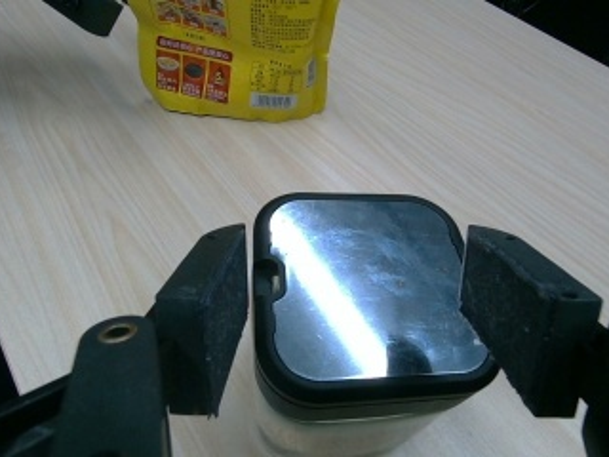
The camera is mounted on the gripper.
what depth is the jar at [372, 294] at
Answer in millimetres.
About 129 mm.
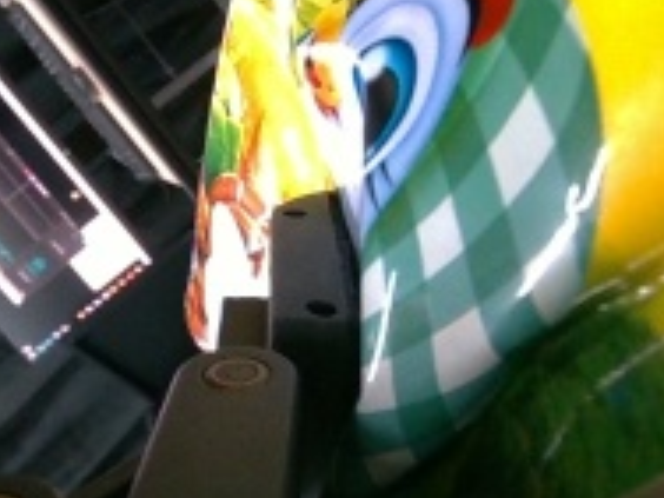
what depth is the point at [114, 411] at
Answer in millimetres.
About 2071 mm.
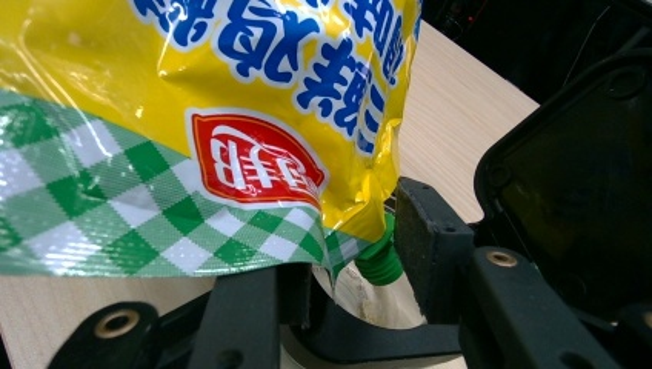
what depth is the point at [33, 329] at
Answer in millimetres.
About 140 mm.
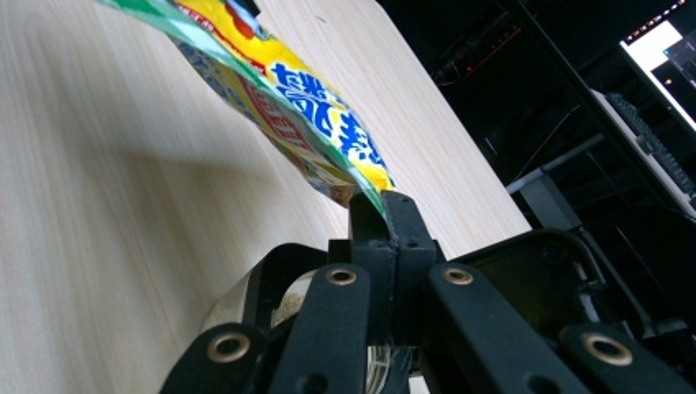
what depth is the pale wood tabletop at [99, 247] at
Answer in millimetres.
About 184 mm.
